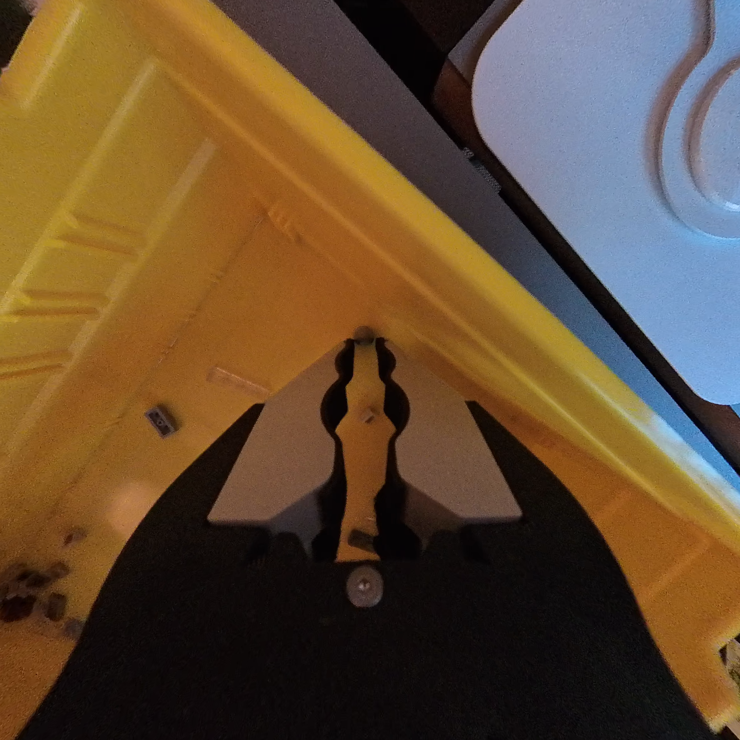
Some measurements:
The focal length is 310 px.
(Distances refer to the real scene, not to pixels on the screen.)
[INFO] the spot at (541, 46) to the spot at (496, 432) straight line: 6.6 inches
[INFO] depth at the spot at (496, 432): 3.3 inches
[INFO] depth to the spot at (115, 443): 6.4 inches
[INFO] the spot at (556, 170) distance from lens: 5.6 inches
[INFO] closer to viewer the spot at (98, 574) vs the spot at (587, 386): the spot at (587, 386)
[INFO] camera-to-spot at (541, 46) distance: 5.2 inches
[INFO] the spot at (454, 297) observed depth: 2.8 inches
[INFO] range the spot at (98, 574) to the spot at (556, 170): 12.7 inches
